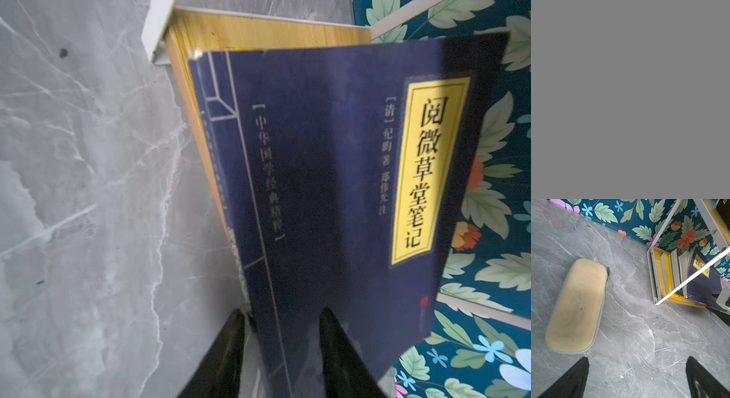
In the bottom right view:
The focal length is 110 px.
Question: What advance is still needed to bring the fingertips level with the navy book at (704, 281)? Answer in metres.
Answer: 0.269

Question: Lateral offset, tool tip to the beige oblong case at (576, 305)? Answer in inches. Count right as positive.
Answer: -4.1

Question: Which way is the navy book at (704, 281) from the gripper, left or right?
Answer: right

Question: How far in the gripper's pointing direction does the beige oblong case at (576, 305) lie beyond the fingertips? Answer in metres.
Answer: 0.106

